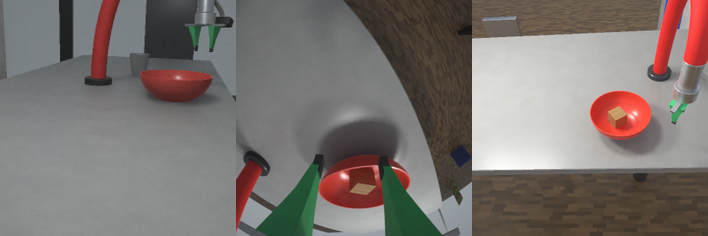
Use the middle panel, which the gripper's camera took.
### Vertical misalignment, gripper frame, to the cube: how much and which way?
Approximately 6.0 inches down.

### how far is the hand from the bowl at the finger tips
About 8.8 inches from the bowl.

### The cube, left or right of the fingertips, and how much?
It's 0.9 inches to the right.

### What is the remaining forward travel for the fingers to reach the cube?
2.9 inches in the pointing direction.

